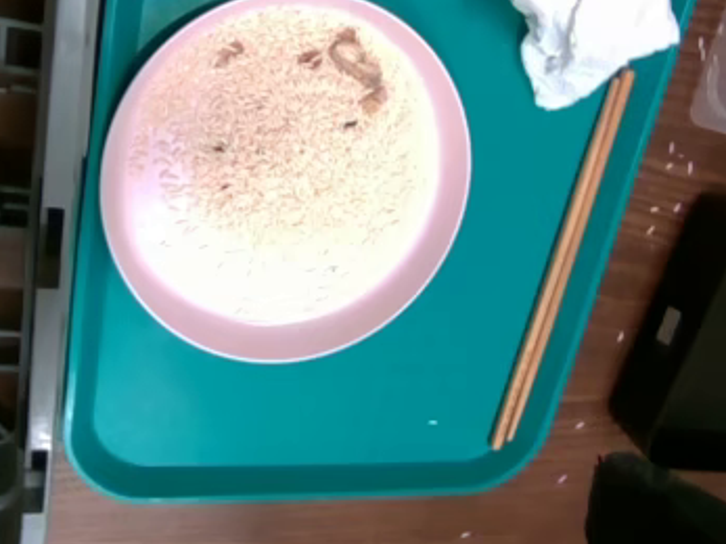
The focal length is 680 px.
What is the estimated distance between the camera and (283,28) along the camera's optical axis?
30.9 cm

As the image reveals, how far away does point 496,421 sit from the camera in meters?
0.464

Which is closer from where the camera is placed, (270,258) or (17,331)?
(17,331)

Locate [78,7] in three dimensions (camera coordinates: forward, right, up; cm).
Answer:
(19.4, -8.7, 8.1)

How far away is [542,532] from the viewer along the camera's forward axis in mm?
528

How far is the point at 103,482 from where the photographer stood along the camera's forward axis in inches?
14.02

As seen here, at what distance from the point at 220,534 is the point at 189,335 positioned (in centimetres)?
15.3

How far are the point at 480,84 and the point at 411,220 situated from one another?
3.17 inches

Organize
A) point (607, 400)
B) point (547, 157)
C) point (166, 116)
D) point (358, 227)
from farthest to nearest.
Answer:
1. point (607, 400)
2. point (547, 157)
3. point (358, 227)
4. point (166, 116)

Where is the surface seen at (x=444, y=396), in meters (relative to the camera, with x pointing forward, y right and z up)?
(0.440, 0.049, -0.077)

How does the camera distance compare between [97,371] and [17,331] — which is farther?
[97,371]

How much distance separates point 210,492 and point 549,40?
30.2 cm

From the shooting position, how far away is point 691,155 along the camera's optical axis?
0.446m

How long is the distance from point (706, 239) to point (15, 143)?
40.2 centimetres

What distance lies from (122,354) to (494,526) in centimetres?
30.2

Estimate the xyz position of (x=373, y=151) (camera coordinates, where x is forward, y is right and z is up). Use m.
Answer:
(0.350, 0.005, 0.062)

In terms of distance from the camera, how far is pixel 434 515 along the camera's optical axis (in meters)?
0.480

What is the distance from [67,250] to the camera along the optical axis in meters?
0.221

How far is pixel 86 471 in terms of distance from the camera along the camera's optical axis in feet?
1.141

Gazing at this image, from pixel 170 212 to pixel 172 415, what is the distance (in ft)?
0.393

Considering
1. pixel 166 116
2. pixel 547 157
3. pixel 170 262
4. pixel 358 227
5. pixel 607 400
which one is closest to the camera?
pixel 166 116

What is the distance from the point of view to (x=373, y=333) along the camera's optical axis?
15.81 inches

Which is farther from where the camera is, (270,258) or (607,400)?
(607,400)
